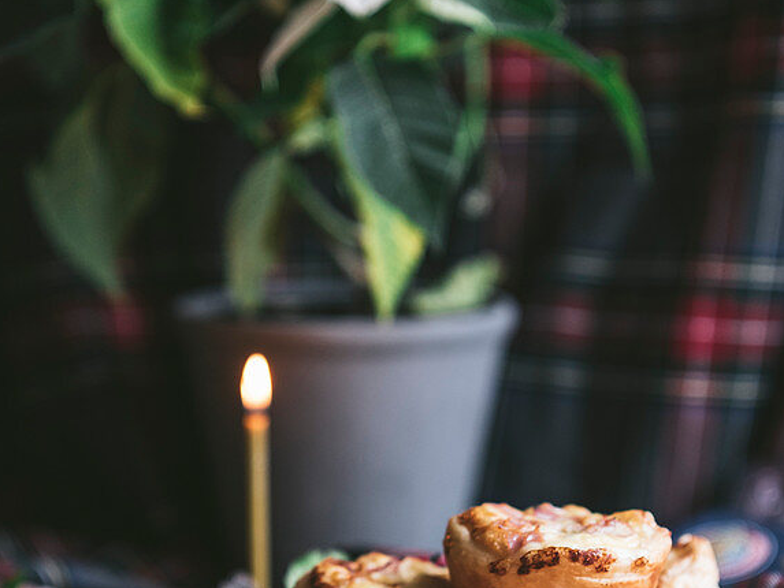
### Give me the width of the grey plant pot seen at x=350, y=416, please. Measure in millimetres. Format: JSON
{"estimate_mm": 150}

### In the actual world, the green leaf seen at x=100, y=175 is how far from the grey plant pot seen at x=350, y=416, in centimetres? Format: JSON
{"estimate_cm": 17.1}

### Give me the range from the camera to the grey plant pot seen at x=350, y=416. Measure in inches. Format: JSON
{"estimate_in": 34.5}

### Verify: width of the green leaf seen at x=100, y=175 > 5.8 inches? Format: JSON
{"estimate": false}

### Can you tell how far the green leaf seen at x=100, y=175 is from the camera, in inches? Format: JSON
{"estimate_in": 33.7}

